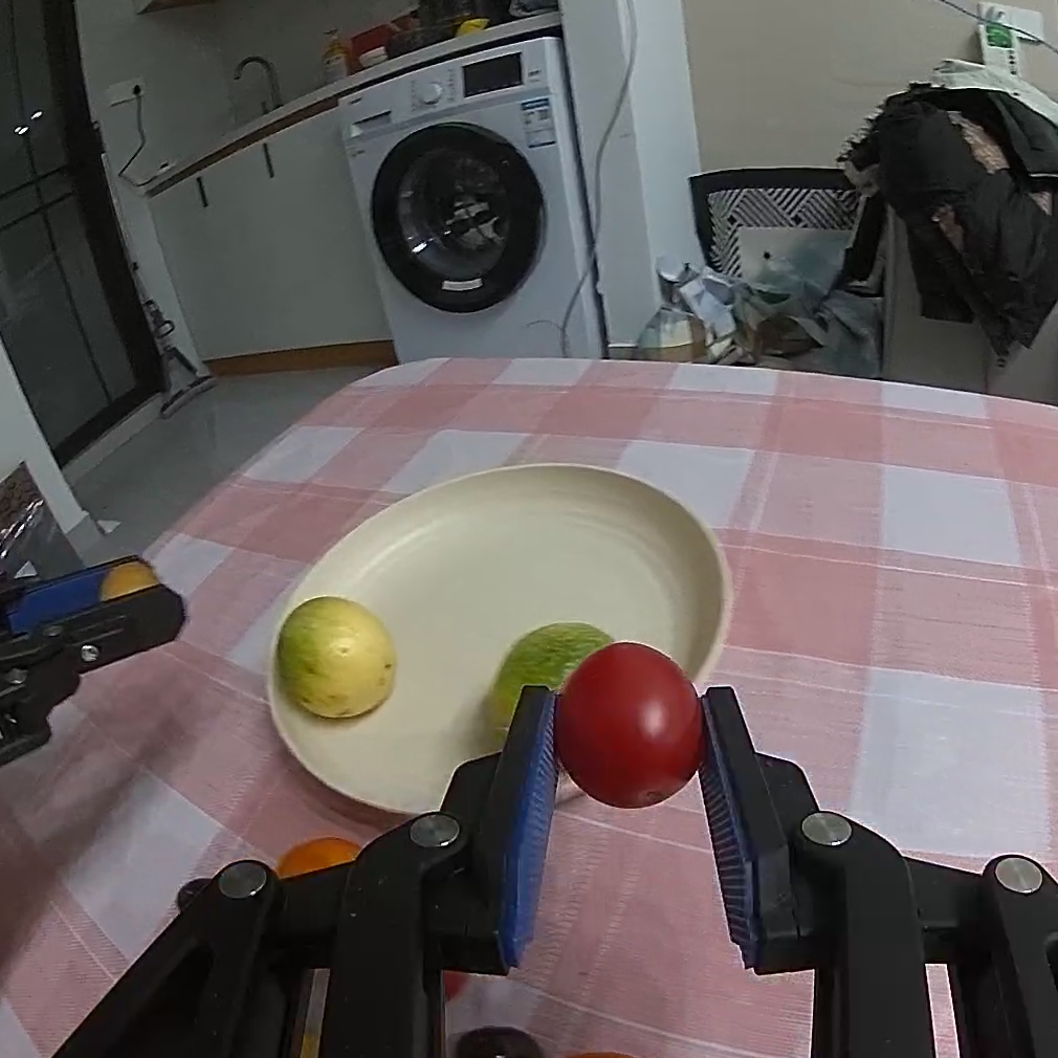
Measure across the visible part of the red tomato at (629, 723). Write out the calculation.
Real span ~ 2.9 cm
Opposite edges: (629, 642), (629, 808)
Span in pixels = 808 - 642 = 166 px
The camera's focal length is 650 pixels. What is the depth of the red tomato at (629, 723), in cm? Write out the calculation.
Distance from the camera = focal length * real span / span in pixels = 650 * 2.9 / 166 = 11.4 cm
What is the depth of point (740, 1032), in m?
0.141
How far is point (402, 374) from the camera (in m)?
0.540
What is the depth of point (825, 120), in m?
1.371
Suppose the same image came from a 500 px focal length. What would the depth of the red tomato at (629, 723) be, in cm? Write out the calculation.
Distance from the camera = focal length * real span / span in pixels = 500 * 2.9 / 166 = 8.7 cm
